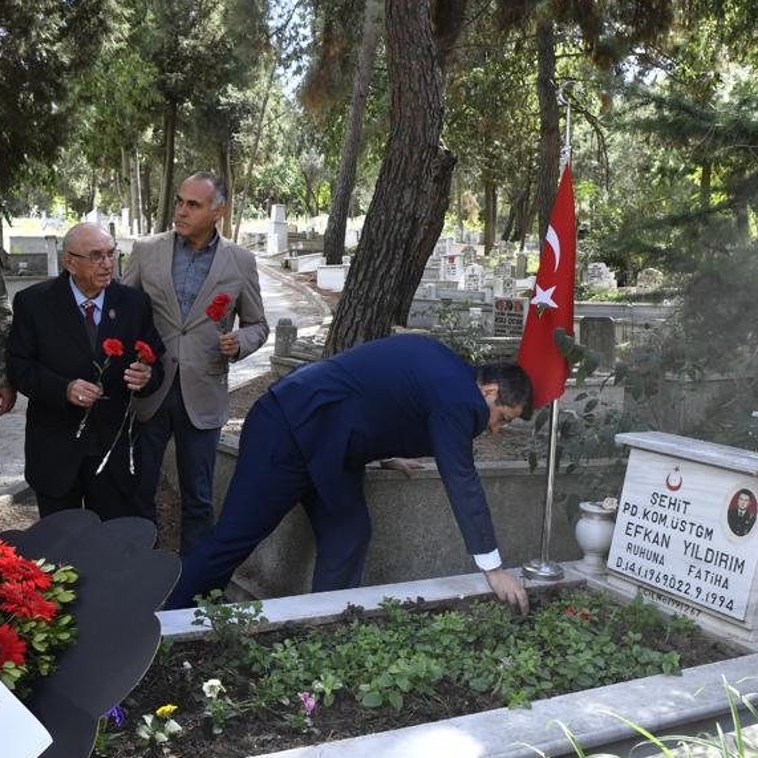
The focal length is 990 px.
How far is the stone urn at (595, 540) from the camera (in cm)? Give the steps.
Edge pixels: (606, 499), (594, 573)
Actual size ≈ 31.8 cm
Apparent size = √((606 - 594)² + (573 - 499)²) = 75 px
Depth = focal length · actual size / apparent size = 990 · 31.8 / 75 = 419.8 cm
